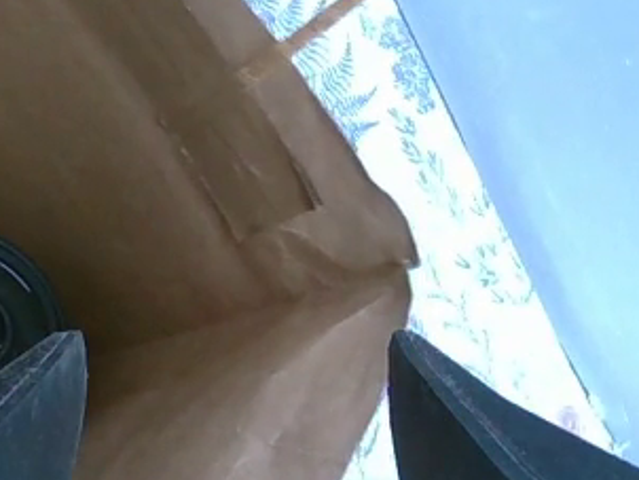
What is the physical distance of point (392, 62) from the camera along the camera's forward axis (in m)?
0.627

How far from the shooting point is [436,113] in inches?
25.38

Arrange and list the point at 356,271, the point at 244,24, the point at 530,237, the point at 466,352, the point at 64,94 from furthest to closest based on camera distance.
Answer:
1. the point at 530,237
2. the point at 466,352
3. the point at 64,94
4. the point at 356,271
5. the point at 244,24

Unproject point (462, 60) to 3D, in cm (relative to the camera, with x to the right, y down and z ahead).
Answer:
(10.8, -13.8, 65.1)

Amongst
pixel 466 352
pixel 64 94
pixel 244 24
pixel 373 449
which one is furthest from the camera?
pixel 466 352

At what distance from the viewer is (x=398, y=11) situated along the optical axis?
66.7 cm

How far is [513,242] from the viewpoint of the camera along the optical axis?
0.666m

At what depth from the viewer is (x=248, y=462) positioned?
0.643ft

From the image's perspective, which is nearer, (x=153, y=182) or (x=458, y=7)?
(x=153, y=182)

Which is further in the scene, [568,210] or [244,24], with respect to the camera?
[568,210]

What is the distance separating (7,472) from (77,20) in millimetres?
151

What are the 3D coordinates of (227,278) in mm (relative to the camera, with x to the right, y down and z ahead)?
(-28, 12, 251)

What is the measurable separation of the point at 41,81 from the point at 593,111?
0.454 metres

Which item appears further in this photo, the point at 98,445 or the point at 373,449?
the point at 373,449

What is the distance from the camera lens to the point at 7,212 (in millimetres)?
300

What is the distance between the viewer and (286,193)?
216 millimetres

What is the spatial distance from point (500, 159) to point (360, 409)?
1.625 feet

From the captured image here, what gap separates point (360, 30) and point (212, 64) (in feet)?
1.409

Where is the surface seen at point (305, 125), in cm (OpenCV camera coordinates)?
(-0.4, -2.8, 20.2)

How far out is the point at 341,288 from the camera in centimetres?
22.3

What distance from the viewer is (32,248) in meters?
0.307

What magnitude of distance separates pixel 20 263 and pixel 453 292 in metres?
0.372

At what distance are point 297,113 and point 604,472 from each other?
0.131 meters
